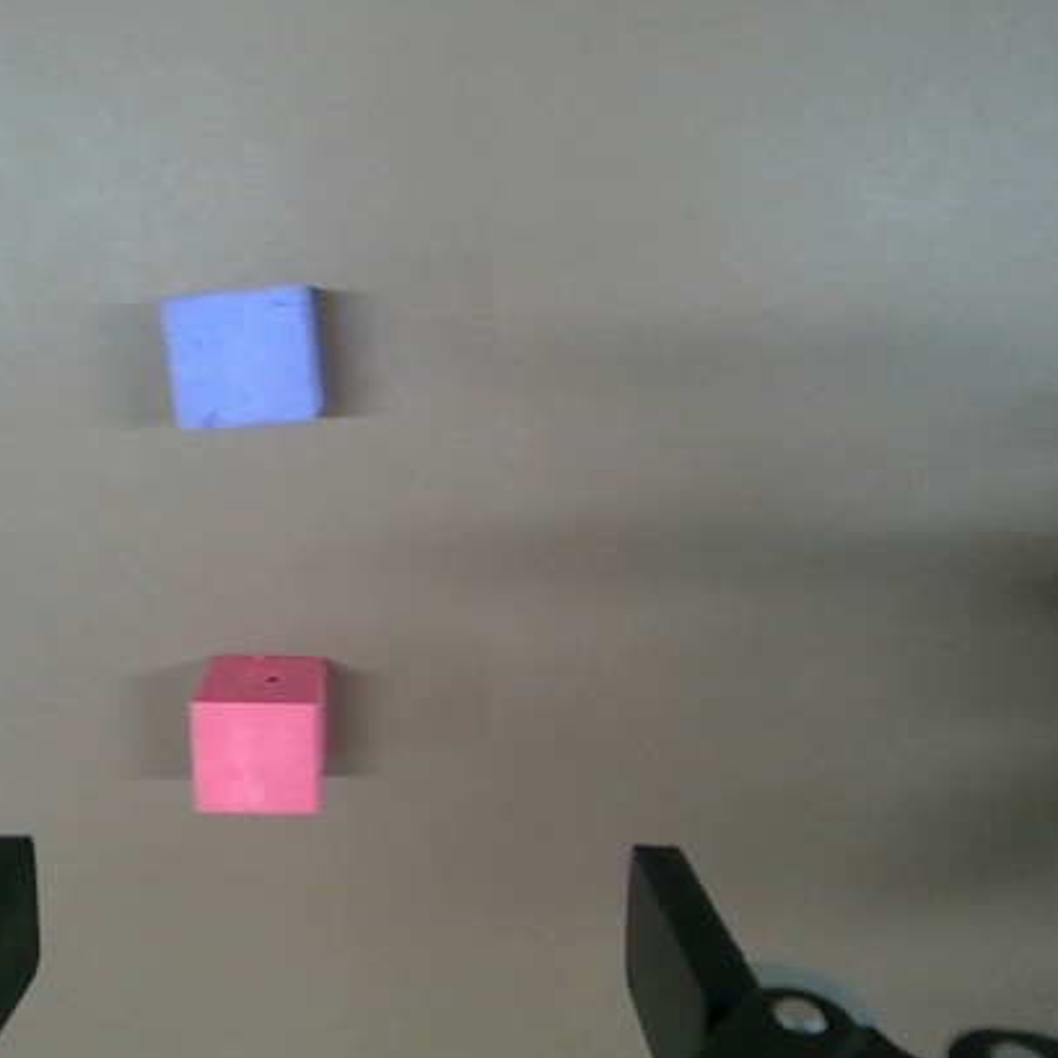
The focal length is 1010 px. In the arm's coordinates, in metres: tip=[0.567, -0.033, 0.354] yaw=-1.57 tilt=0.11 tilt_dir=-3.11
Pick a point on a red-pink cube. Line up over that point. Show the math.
Red-pink cube: pixel (260, 704)
Going straight down, the gripper lands at: (374, 505)
Offset right in the image ≈ -0.056 m
Offset up in the image ≈ -0.086 m
Image right, in the arm's axes = (cos(yaw), sin(yaw)) = (cos(-1.57), sin(-1.57)) = (0.001, -1.000)
Image up, in the arm's axes = (-sin(yaw), cos(yaw)) = (1.000, 0.001)
Move = offset right × image right + offset up × image up = -0.056 × (0.001, -1.000) + (-0.086) × (1.000, 0.001) = (-0.086, 0.056) m
New position = tip + move = (0.567, -0.033) + (-0.086, 0.056) = (0.481, 0.023) m
Length of the move = √((-0.086)² + 0.056²) = 0.103 m
Lined up before moving (within 0.02 m)? 0.103 ≥ 0.02, so no
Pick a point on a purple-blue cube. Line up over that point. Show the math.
Purple-blue cube: pixel (242, 343)
Going straight down, the gripper lands at: (374, 505)
Offset right in the image ≈ -0.054 m
Offset up in the image ≈ 0.085 m
Image right, in the arm's axes = (cos(yaw), sin(yaw)) = (cos(-1.57), sin(-1.57)) = (0.001, -1.000)
Image up, in the arm's axes = (-sin(yaw), cos(yaw)) = (1.000, 0.001)
Move = offset right × image right + offset up × image up = -0.054 × (0.001, -1.000) + 0.085 × (1.000, 0.001) = (0.085, 0.054) m
New position = tip + move = (0.567, -0.033) + (0.085, 0.054) = (0.652, 0.021) m
Length of the move = √(0.085² + 0.054²) = 0.101 m
Lined up before moving (within 0.02 m)? 0.101 ≥ 0.02, so no
